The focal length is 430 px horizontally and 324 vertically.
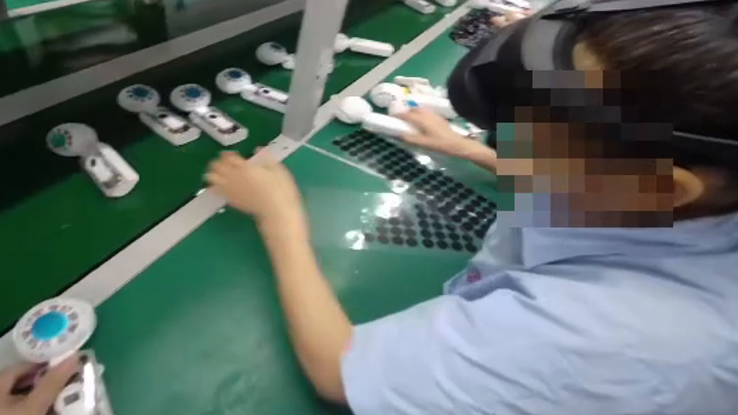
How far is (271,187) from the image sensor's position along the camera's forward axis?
1.633ft

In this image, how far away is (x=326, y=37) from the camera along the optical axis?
1.674 ft

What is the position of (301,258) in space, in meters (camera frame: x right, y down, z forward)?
(-0.071, 0.068, 0.478)

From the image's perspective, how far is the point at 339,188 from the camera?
679 mm

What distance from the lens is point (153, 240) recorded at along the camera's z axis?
54.1 centimetres

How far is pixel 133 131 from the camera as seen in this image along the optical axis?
76.4 centimetres

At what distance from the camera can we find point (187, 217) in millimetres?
577

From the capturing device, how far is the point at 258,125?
79.8 cm

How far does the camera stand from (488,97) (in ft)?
1.037

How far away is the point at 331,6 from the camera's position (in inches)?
18.33
